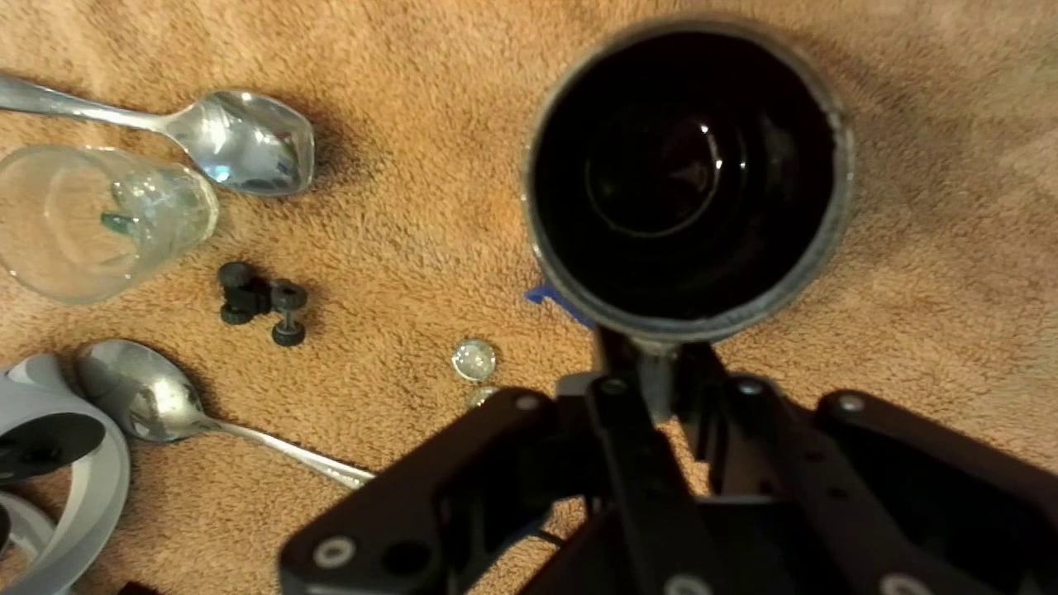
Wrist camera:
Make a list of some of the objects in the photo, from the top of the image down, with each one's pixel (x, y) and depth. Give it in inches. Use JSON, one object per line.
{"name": "metal spoon", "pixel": [245, 141], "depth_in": 8.7}
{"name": "clear glass cup", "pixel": [78, 226], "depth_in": 8.7}
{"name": "black plastic wheel part", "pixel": [232, 274], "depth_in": 9.6}
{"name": "black plastic wheel part", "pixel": [285, 295], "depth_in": 9.5}
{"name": "black plastic wheel part", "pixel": [231, 315], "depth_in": 9.9}
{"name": "black plastic wheel part", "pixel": [283, 337], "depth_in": 9.7}
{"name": "metal spoon", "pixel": [149, 397], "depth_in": 10.6}

